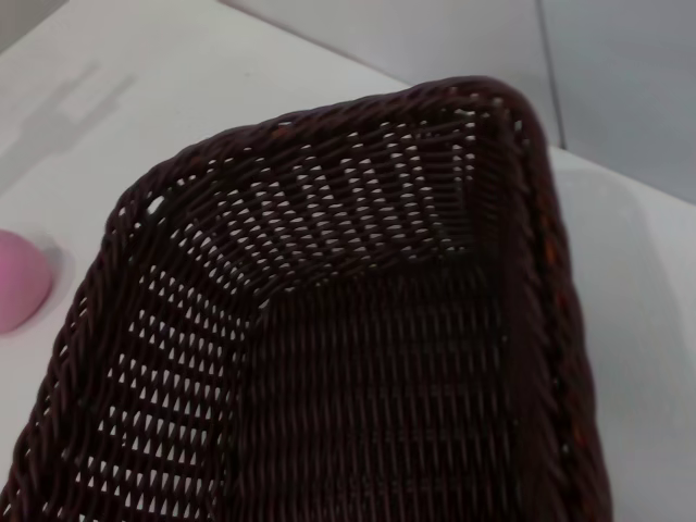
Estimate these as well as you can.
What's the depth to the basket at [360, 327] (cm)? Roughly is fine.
Looks like 36 cm.
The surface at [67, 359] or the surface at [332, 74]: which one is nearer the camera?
The surface at [67, 359].
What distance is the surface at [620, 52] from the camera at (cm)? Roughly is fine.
Its depth is about 29 cm.
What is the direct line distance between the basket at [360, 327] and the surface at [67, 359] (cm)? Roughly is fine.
The distance is about 15 cm.
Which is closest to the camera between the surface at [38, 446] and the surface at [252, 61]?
Looks like the surface at [38, 446].
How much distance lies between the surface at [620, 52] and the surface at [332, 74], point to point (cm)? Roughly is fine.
Estimated: 24 cm.
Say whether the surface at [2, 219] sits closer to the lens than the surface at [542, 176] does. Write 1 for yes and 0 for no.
0
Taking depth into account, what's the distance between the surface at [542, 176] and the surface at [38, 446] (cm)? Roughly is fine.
Around 22 cm.
